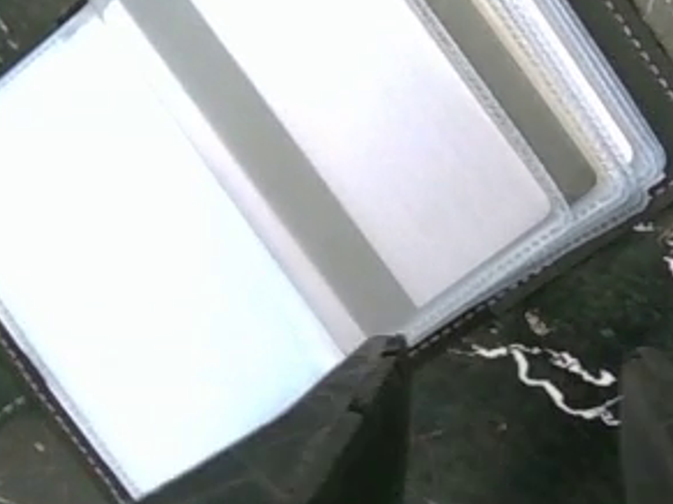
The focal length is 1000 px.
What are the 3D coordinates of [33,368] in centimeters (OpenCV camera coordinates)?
(-6.5, 2.6, 23.6)

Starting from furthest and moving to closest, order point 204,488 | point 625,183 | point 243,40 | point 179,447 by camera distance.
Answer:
point 179,447, point 243,40, point 625,183, point 204,488

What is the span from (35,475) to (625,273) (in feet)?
0.478

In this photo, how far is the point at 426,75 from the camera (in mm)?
189

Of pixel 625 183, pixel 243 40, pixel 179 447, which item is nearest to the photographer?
pixel 625 183

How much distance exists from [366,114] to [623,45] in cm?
5.2

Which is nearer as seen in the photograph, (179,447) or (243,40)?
(243,40)

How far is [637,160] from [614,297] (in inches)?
1.32

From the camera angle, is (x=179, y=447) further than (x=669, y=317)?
Yes

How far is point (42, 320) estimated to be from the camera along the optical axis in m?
0.229

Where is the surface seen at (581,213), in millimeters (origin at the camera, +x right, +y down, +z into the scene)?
(46, -7, 183)

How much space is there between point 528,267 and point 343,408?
0.085 metres

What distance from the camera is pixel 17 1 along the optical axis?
0.232 meters

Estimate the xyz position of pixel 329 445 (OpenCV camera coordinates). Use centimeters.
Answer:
(0.0, 2.0, 10.5)

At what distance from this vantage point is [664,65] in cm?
18.7

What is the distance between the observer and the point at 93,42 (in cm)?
21.3

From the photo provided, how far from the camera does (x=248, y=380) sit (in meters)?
0.215

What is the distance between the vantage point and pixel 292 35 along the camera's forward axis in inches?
7.76

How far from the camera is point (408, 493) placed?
0.220 meters

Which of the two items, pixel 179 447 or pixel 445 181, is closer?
pixel 445 181

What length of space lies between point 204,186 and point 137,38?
0.105ft

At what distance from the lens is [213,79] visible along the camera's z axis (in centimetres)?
20.5
